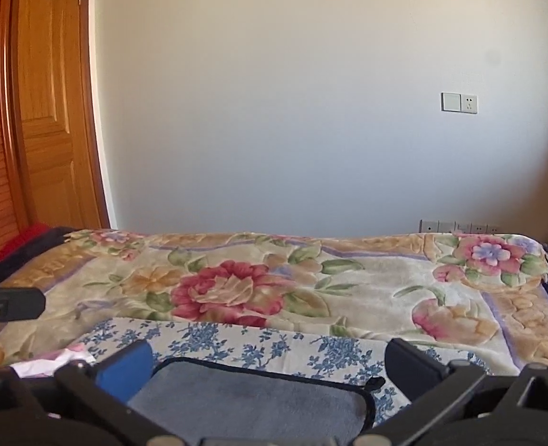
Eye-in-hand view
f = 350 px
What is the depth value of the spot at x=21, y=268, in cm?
77.6 centimetres
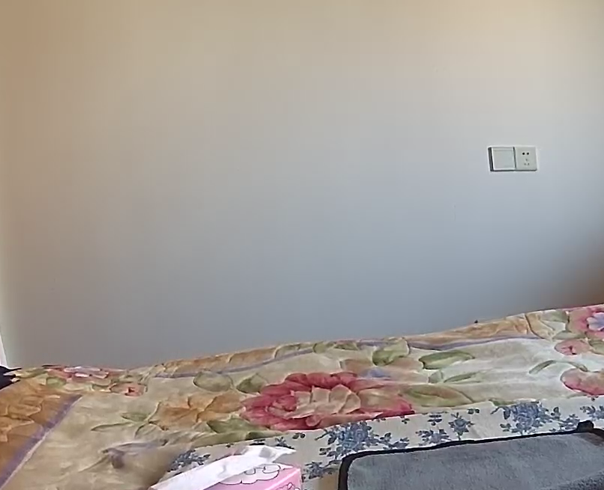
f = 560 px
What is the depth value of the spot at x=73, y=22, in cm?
184.7 centimetres
